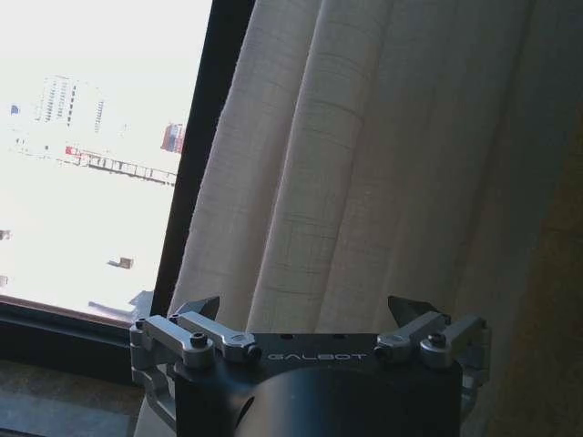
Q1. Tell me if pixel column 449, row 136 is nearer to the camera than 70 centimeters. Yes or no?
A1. yes

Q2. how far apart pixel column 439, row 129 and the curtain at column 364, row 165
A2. about 0.081 meters

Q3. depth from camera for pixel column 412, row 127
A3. about 0.359 meters

